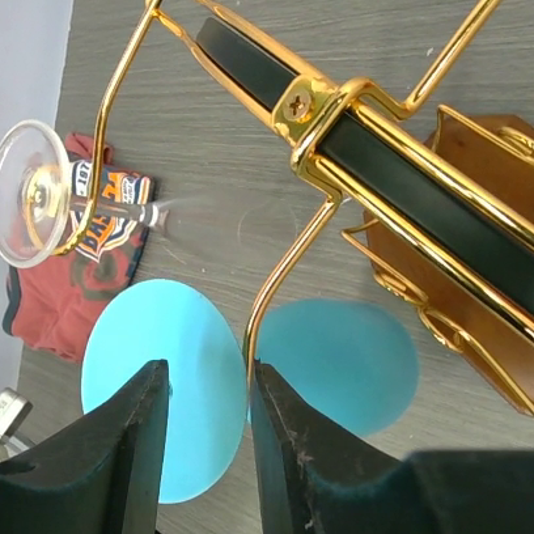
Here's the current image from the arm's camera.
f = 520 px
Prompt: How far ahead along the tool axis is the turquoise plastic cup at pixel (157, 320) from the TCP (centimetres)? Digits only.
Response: 2.6

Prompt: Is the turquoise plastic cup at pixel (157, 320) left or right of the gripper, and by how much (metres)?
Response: left 0.017

